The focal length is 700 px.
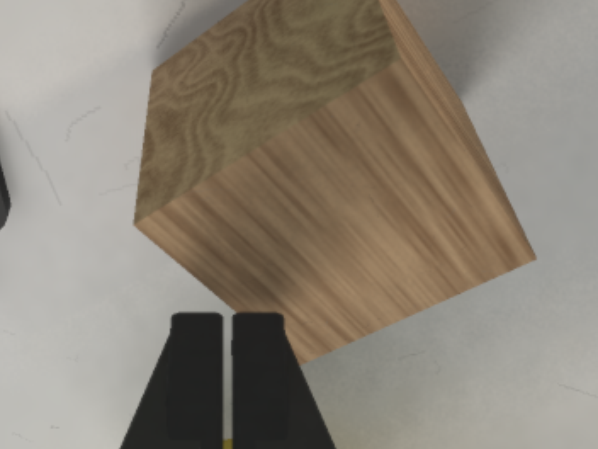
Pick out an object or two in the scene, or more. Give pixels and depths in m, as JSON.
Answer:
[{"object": "cube", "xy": [321, 160], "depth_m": 0.079}]

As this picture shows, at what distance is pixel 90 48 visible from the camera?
106mm

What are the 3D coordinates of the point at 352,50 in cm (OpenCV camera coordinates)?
(0.6, -1.9, 7.8)

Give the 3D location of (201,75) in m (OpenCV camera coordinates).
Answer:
(-0.014, -0.021, 0.098)

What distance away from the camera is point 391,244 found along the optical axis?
8.9cm

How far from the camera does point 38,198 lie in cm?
12.5

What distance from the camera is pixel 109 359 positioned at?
0.523 feet

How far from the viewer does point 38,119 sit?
11.4cm

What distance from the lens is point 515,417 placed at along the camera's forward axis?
0.189 meters

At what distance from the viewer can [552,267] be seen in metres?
0.150

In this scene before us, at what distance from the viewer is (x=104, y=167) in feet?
0.400
